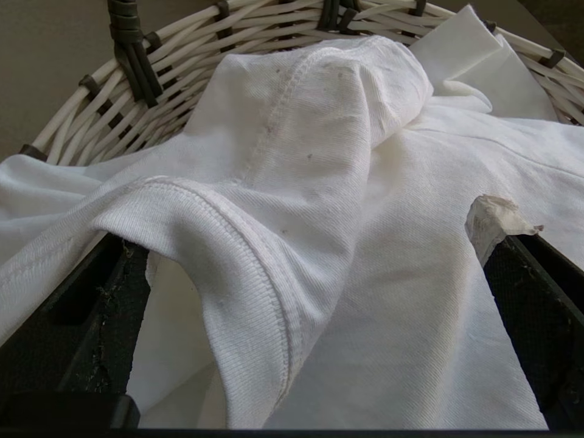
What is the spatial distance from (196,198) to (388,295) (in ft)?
0.239

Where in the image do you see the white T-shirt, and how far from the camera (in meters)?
(321, 183), 0.129 meters

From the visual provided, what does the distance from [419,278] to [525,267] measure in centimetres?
4.8

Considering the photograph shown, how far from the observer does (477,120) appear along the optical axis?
182 millimetres

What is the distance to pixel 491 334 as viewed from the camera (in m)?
0.136

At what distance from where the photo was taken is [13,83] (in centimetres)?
55.4

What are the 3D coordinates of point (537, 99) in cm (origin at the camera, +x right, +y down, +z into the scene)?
(14.8, -7.2, 23.8)

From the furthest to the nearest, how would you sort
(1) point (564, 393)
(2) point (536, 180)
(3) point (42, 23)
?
(3) point (42, 23) > (2) point (536, 180) > (1) point (564, 393)

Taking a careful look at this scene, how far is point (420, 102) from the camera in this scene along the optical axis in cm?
17.1

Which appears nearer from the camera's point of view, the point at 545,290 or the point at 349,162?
the point at 545,290

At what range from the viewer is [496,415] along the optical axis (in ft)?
0.419

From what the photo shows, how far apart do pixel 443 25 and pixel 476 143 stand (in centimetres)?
10.5

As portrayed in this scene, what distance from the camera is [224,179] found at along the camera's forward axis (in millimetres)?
140

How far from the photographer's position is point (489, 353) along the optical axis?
13.4cm

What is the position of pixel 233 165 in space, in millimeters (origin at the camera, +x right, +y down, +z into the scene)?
(-21, -19, 142)

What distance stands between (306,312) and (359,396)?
0.039 meters

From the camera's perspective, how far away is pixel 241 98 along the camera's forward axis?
0.153 metres

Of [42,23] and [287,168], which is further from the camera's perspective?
[42,23]
